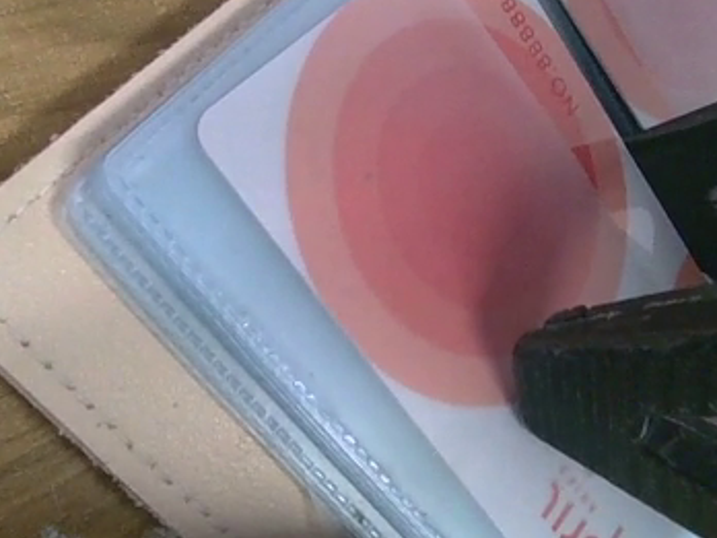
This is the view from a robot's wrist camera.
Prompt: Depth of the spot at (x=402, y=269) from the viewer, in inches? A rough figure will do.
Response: 4

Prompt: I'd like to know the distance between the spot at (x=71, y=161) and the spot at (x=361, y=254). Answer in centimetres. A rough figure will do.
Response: 3

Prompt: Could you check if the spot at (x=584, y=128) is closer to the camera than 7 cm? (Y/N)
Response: N

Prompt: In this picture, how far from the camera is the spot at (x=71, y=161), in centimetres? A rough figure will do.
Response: 9

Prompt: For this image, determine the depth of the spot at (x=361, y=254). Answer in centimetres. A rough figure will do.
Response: 10

